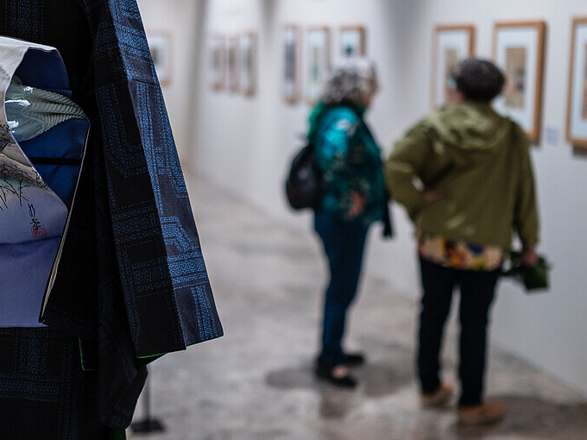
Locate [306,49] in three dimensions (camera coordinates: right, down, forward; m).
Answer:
(0.12, -1.61, 8.10)

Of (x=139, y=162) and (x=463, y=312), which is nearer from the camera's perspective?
(x=139, y=162)

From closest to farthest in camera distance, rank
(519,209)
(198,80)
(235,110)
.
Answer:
(519,209), (235,110), (198,80)

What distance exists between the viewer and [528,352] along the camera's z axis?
482 cm

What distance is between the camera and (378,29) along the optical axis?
6.65 meters

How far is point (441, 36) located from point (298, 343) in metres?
2.24

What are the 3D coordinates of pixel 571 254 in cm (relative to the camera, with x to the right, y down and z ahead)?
(139, 17, 445)

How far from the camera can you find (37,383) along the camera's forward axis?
164cm

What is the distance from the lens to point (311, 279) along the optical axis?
6630mm

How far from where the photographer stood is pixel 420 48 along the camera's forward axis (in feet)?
19.8

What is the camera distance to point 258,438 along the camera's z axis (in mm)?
3737

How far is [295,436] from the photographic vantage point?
3.76 meters

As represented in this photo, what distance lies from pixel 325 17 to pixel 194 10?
17.8ft

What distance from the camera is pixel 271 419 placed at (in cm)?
394

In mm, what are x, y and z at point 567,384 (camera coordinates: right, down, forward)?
(1374, 824, 4478)

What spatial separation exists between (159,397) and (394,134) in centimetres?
308

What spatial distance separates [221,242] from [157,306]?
20.5 feet

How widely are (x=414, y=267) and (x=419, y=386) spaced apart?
1887mm

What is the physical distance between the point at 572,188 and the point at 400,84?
2.15 metres

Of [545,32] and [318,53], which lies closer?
[545,32]

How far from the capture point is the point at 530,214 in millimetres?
3821

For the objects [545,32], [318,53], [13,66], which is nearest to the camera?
[13,66]

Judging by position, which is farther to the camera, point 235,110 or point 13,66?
point 235,110
